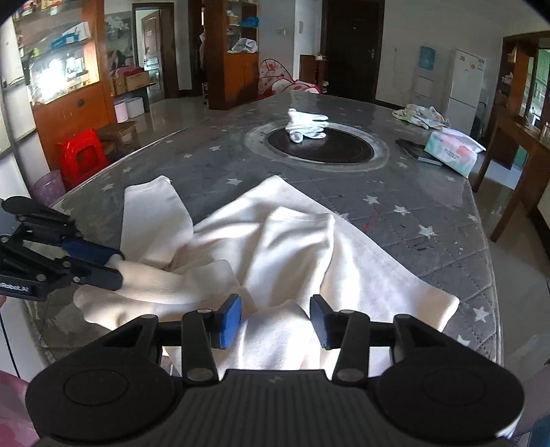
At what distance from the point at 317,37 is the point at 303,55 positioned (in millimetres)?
653

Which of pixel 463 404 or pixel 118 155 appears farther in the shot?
pixel 118 155

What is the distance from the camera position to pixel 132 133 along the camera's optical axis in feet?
5.691

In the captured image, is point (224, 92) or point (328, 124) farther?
point (224, 92)

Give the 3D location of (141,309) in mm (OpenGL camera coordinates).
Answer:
(-98, -53, -164)

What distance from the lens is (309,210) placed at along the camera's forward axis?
31.3cm

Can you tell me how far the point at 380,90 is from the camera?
346.6 centimetres

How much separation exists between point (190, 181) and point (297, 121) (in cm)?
30.9

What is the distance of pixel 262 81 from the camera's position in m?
3.314

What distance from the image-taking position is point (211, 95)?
3098 mm

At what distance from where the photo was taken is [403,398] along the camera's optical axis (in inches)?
1.70

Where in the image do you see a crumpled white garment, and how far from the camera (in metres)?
(292, 247), 0.257 metres

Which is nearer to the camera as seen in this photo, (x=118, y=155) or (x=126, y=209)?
(x=126, y=209)

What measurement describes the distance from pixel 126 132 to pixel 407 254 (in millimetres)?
2117

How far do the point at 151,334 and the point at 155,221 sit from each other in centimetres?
25.6

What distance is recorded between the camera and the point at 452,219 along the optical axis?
0.324m

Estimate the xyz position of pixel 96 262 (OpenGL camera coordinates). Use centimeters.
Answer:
(-15.6, -2.1, -18.2)

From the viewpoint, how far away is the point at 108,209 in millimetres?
327
